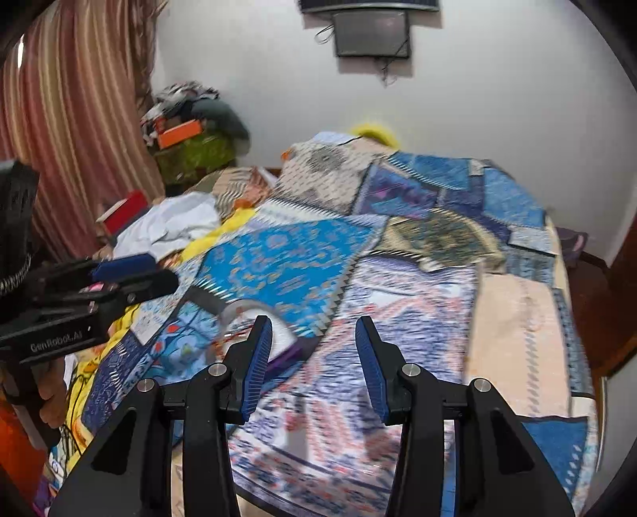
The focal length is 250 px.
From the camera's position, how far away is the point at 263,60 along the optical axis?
1144 millimetres

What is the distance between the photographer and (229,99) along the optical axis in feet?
4.628

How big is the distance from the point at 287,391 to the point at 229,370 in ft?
0.465

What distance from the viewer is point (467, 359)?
19.3 centimetres

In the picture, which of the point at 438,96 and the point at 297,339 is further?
the point at 438,96

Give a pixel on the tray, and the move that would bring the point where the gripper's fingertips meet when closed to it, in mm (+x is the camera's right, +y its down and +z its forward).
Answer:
[281,338], offset (-31, 41, 115)

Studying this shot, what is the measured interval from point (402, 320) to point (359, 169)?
472 millimetres

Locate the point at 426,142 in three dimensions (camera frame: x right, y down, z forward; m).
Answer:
(0.662, -0.687, 1.164)

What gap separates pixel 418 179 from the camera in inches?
23.85

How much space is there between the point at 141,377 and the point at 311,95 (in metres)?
1.543

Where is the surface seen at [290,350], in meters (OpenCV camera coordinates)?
(-0.020, 0.086, 0.231)

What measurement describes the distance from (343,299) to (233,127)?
5.247 ft

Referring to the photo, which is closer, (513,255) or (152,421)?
(152,421)

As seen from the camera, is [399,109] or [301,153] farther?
[399,109]

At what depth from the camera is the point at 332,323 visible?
283mm

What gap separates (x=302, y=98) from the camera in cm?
126.7

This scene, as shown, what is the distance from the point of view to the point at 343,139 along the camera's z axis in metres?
0.695

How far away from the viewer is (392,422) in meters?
0.061
